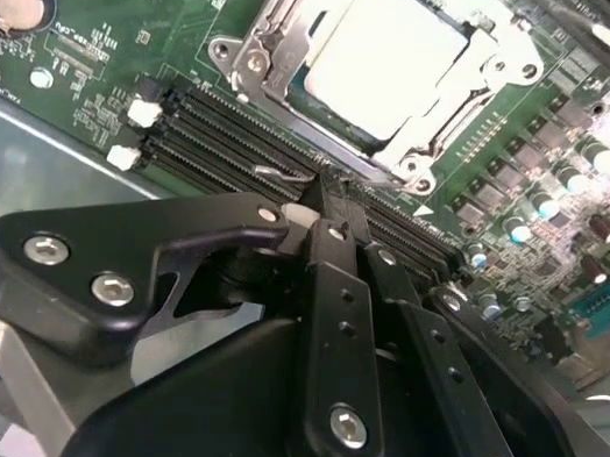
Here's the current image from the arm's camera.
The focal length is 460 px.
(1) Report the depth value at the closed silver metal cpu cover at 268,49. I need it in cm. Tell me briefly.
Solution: 15.7 centimetres, roughly.
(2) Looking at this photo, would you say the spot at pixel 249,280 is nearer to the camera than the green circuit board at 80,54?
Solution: Yes.
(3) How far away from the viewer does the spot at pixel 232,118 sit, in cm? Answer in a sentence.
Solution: The spot at pixel 232,118 sits about 17.4 centimetres away.
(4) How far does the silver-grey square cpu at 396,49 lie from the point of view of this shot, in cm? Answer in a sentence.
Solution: Its depth is about 15.4 centimetres.
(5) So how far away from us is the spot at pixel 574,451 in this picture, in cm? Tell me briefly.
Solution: Close to 8.2 centimetres.
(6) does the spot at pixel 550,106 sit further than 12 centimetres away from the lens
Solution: Yes.
